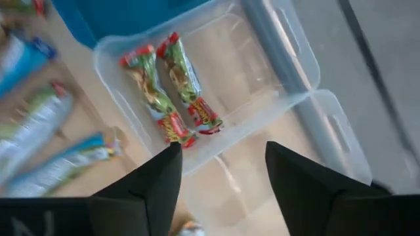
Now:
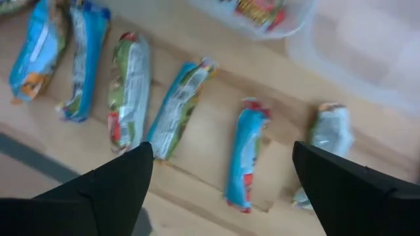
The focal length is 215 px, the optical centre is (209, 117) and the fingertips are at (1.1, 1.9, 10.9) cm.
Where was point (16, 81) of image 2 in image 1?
out of view
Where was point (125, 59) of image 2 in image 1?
[40, 105]
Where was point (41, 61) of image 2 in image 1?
out of view
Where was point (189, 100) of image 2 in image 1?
[80, 167]
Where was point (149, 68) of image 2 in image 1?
[60, 121]
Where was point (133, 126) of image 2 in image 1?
[6, 163]
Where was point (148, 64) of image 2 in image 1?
[61, 118]
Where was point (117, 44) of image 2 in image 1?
[42, 86]
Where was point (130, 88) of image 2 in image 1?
[28, 128]
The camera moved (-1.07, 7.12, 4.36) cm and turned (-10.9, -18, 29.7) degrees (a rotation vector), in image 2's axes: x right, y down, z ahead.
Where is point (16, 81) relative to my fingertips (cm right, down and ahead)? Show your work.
Match in image 1: out of view, so can't triangulate
Depth by eye ~ 22.0 cm
Right of the camera ~ -20.0 cm
Down from the camera ~ -3.8 cm
From the fingertips = (right, down, depth) - fingertips = (-20.0, -3.8, 22.0) - (1.1, 1.9, 10.9) = (-21.1, -5.7, 11.1) cm
Between the fingers? no
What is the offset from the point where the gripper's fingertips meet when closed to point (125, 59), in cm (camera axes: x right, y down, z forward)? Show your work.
Match in image 1: (40, 105)
Lens distortion: small
Corrected for the turn = (40, 105) rotated by (10.9, 18, -29.7) degrees = (132, 127)
Disparity in y = 127 - 59 = 68 px
Pixels from centre = 127 - 117 = 10 px
Depth = (focal length * move down - pixels from centre * move ahead) / disparity = (215 * 7.12 - 10 * 4.36) / 68 = (1530.8 - 43.6) / 68 = 1487.2 / 68 = 21.9 cm
Right of the camera = (x - centre x) * depth / focal length = (125 - 209) * 21.9 / 215 = -8.6 cm
Down from the camera = (y - centre y) * depth / focal length = (59 - 117) * 21.9 / 215 = -5.9 cm
From the fingertips = (right, down, depth) - fingertips = (-8.6, -5.9, 21.9) - (1.1, 1.9, 10.9) = (-9.7, -7.8, 11.0) cm
Between the fingers? no
